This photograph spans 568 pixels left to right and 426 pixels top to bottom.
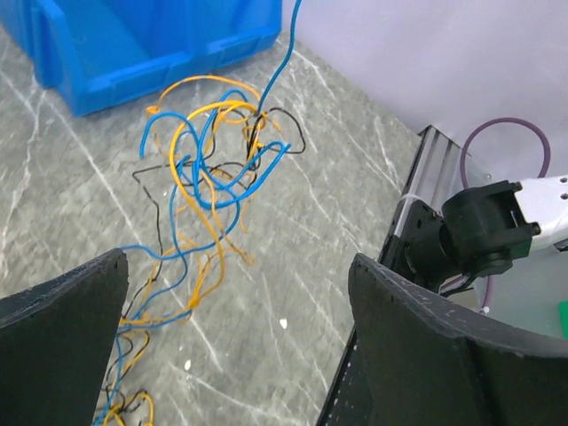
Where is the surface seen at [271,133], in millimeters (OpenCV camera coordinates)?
(-18, -105, 508)

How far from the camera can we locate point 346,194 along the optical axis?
1.710 ft

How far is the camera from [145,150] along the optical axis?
40.7 cm

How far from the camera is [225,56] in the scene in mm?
477

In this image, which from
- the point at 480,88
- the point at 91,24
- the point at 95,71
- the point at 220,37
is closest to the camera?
the point at 95,71

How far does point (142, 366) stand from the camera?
0.313 meters

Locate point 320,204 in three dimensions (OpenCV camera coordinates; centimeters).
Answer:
(4.5, -1.1, 49.0)

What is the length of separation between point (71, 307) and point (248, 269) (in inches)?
12.04

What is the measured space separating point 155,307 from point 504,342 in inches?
12.53

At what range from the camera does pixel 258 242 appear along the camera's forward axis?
422 mm

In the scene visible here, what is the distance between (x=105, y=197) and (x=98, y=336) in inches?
10.99

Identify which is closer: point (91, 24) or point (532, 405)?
point (532, 405)

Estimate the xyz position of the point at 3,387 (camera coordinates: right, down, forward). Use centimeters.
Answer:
(-5.5, 3.4, 7.0)

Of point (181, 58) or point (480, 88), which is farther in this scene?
point (480, 88)

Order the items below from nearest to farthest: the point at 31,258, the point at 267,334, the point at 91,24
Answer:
the point at 31,258 < the point at 267,334 < the point at 91,24

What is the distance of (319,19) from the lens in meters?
0.637

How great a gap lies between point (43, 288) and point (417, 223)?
0.513 meters

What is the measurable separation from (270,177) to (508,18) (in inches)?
15.49

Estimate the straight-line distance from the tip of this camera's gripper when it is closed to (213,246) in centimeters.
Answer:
25.3

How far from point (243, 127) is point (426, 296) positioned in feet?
1.373

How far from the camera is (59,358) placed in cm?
9.2

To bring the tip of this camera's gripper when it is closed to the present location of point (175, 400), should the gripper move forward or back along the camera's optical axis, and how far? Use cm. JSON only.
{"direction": "forward", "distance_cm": 16.5}

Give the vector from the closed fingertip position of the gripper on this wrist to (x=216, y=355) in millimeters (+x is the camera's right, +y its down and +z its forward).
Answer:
(-45, 112, 198)

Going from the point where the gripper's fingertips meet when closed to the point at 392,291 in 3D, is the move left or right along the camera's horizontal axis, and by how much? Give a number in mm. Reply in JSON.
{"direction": "right", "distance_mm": 47}

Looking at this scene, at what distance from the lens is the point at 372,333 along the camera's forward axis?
120 mm

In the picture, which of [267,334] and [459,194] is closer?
[267,334]

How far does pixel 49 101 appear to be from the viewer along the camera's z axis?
0.379 meters
